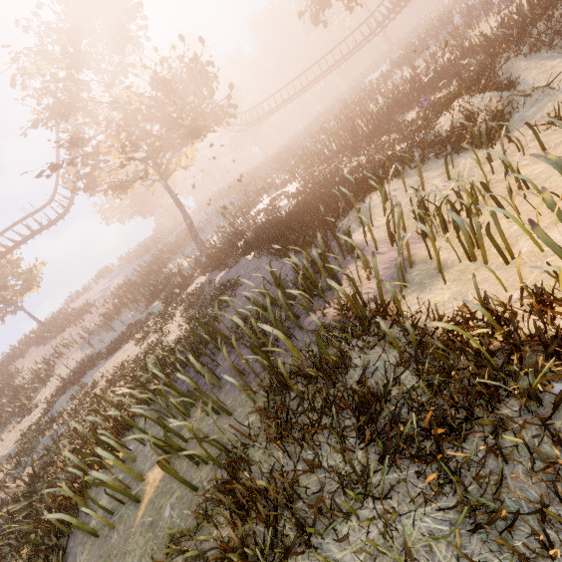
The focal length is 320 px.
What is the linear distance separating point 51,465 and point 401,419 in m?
11.6

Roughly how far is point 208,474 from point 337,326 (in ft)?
10.0

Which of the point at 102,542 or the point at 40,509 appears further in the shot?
the point at 40,509

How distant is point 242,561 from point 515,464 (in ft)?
8.47

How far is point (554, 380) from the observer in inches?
117

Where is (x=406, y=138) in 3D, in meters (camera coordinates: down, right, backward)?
(-5.78, 5.06, -13.21)

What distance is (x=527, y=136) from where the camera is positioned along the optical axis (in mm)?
8394

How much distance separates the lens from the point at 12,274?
3197 cm

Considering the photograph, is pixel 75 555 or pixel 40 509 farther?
pixel 40 509

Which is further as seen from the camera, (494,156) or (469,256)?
(494,156)

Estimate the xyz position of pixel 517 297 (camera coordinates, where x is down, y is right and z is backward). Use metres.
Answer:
(0.20, 2.73, -3.74)

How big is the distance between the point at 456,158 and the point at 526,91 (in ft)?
8.60

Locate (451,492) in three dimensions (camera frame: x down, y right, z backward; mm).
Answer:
(1882, 1513, -2815)

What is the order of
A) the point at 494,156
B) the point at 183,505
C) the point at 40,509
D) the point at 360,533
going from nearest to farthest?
the point at 360,533 → the point at 183,505 → the point at 40,509 → the point at 494,156

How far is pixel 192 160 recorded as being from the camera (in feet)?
79.5

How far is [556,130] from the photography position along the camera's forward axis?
25.3ft

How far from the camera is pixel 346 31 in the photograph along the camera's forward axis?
71487mm

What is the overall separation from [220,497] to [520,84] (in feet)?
45.0

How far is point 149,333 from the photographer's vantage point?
16.0 metres

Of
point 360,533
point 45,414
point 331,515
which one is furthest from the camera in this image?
point 45,414

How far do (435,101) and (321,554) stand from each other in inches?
667

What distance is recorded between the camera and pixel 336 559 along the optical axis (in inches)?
106

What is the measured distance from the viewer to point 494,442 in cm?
295
